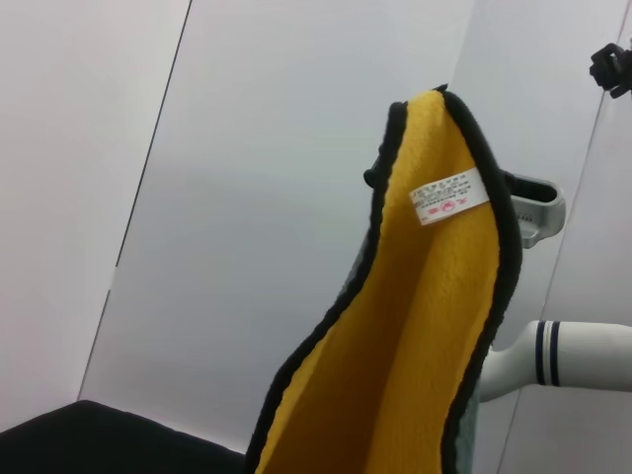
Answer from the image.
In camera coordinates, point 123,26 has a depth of 723 mm.
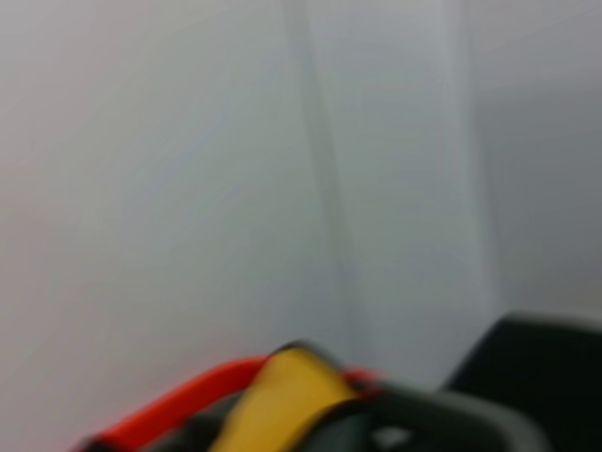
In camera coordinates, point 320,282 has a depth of 632 mm.
